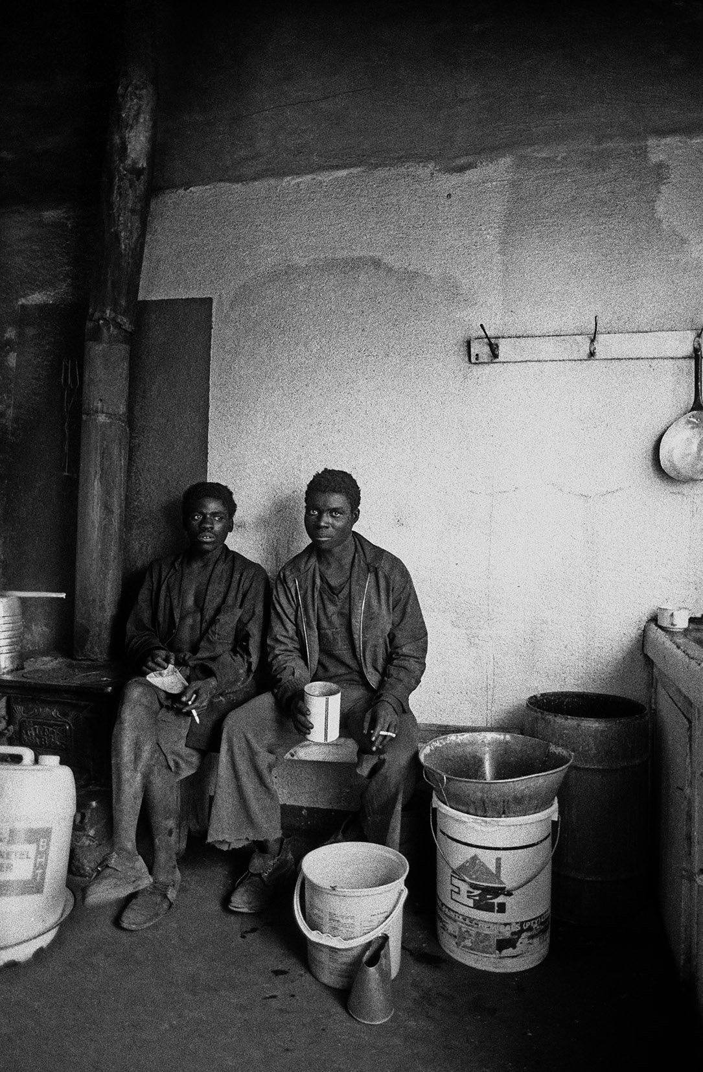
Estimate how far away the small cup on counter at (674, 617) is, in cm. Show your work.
Edges: (656, 618), (689, 619)
Actual span ~ 14.6 cm
Span in the image = sqrt((689 - 656)**2 + (619 - 618)**2) = 33 px
Focal length ~ 740 px
Distance = focal length * actual span / span in the image = 740 * 14.6 / 33 = 327.4 cm
